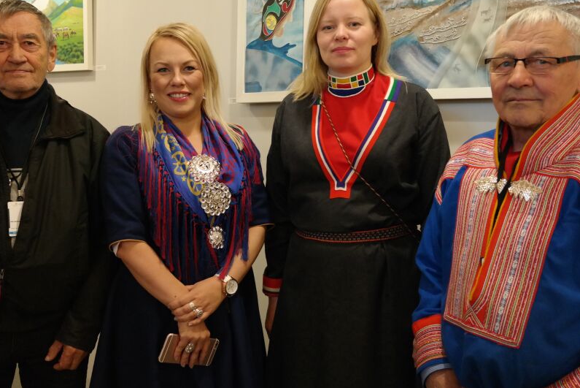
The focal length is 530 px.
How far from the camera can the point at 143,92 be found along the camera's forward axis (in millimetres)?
1666

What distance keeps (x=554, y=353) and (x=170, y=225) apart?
1025 mm

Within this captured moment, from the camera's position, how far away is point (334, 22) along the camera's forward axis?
5.18 ft

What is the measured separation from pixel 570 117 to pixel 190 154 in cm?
102

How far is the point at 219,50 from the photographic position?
2499mm

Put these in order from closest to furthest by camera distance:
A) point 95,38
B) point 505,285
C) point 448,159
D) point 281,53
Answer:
point 505,285, point 448,159, point 281,53, point 95,38

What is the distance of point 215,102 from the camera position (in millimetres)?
1721

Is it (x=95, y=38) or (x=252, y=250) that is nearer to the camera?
(x=252, y=250)

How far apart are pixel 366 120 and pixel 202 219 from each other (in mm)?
574

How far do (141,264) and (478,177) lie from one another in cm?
94

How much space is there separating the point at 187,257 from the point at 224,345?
0.97 ft

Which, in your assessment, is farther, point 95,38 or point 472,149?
point 95,38

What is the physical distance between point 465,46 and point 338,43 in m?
0.55

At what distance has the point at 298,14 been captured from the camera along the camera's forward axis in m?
2.21

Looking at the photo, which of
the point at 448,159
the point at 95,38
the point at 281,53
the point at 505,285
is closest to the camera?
the point at 505,285

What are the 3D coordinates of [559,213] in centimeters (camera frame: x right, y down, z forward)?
(55, 4, 110)

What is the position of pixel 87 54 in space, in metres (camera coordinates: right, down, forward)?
(-1.15, -0.79, 2.97)

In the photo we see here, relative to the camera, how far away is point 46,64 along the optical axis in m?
1.71

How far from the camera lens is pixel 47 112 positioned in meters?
1.69

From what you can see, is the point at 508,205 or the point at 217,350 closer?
the point at 508,205

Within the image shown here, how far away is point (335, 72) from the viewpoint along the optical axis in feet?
5.39

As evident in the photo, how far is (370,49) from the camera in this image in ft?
5.39

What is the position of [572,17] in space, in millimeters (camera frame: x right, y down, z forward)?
(596, -373, 1124)
